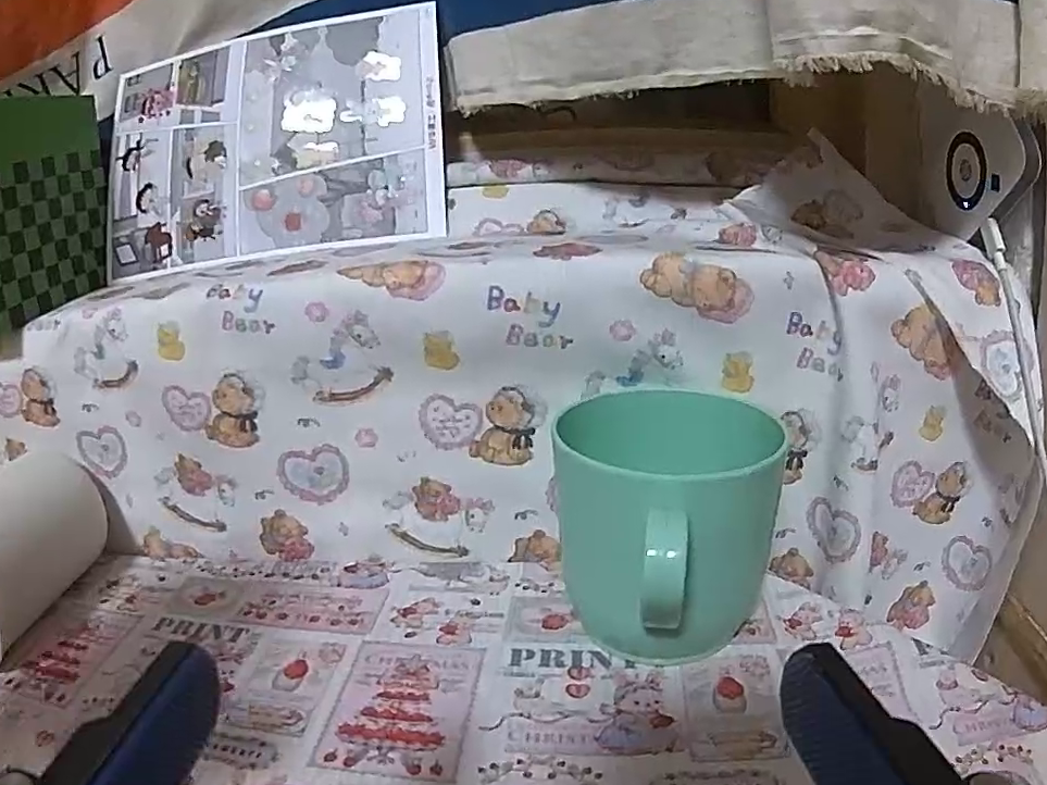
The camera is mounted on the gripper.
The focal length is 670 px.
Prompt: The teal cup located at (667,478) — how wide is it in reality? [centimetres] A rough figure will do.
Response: 8cm.

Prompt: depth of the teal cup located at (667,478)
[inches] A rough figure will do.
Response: 8in.

